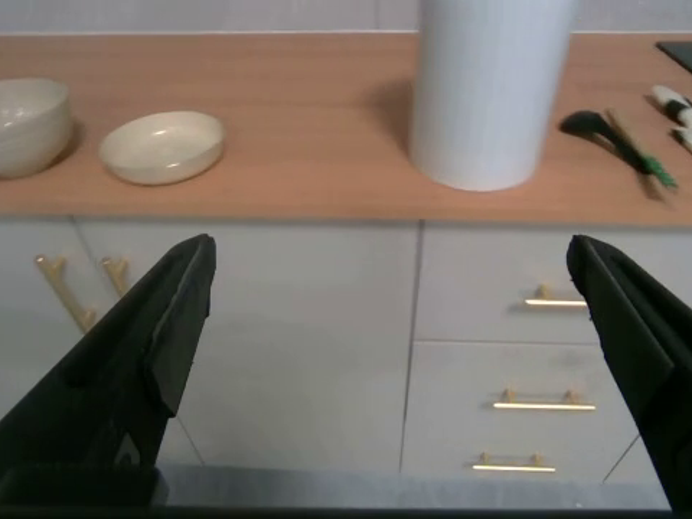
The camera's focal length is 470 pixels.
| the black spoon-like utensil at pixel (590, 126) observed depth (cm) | 53.9 |
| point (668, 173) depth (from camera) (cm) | 45.9 |
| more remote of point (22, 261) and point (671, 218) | point (22, 261) |
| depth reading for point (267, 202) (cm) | 46.5 |
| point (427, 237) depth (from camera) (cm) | 49.4 |
